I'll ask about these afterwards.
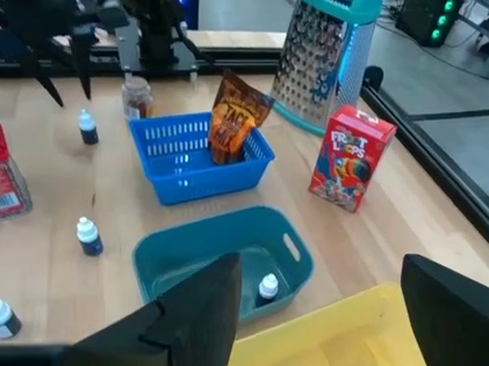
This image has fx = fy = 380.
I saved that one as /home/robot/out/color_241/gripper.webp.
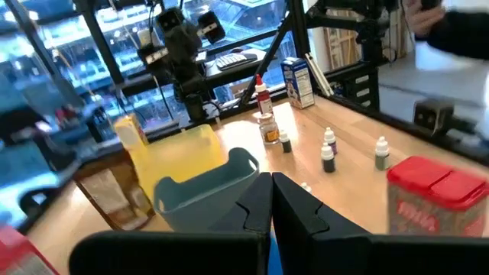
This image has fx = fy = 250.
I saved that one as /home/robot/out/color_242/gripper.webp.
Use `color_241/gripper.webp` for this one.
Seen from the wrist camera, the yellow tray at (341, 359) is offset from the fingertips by 3.8 centimetres to the right.
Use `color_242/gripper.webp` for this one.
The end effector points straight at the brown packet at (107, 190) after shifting 21.6 centimetres to the left and 13.7 centimetres down.
